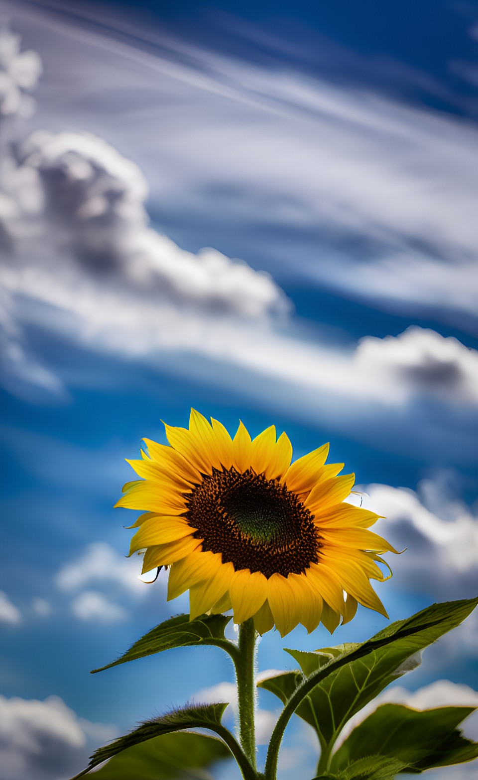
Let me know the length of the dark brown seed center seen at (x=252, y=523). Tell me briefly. Roughly 0.10 m at its longest.
